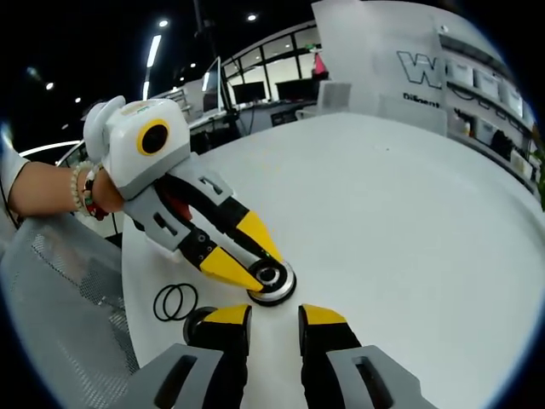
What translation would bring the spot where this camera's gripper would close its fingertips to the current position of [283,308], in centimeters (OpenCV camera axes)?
(0.3, 1.2, 0.9)

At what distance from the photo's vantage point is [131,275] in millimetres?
179

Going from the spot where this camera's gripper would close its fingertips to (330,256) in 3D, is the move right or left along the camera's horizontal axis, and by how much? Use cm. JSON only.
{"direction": "right", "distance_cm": 5.1}

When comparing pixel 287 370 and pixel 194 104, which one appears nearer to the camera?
pixel 287 370

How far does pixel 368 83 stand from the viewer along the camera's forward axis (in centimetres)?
153.8

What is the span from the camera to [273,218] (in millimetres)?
226

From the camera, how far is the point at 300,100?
1984 millimetres

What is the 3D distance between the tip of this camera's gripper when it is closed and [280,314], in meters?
0.02

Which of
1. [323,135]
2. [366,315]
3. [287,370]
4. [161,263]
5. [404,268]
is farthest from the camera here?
[323,135]

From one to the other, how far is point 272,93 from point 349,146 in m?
3.86

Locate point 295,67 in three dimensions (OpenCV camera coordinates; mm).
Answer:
(414, -2924, 2578)

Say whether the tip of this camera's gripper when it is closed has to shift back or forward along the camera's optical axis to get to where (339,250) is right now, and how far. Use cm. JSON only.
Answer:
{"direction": "forward", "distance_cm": 4.5}

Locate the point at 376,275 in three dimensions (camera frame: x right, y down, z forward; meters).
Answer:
(0.093, 0.052, 0.140)

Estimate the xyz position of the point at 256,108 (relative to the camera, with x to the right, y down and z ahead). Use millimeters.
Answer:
(-215, -1317, 1873)

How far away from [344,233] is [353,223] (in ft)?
0.07

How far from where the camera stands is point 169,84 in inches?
133.53

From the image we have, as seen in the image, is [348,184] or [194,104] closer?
[348,184]

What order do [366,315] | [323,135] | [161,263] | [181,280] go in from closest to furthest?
1. [366,315]
2. [181,280]
3. [161,263]
4. [323,135]

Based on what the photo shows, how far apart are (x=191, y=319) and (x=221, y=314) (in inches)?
2.04

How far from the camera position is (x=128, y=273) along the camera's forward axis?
0.598ft

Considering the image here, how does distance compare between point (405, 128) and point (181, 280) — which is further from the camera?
point (405, 128)

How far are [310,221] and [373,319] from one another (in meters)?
0.13

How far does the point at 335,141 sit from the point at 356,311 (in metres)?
0.44

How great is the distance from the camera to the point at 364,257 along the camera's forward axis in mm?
158

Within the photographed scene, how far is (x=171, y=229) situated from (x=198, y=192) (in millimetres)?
39

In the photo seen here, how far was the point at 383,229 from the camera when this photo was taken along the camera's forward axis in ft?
0.59

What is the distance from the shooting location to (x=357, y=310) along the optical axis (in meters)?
0.12
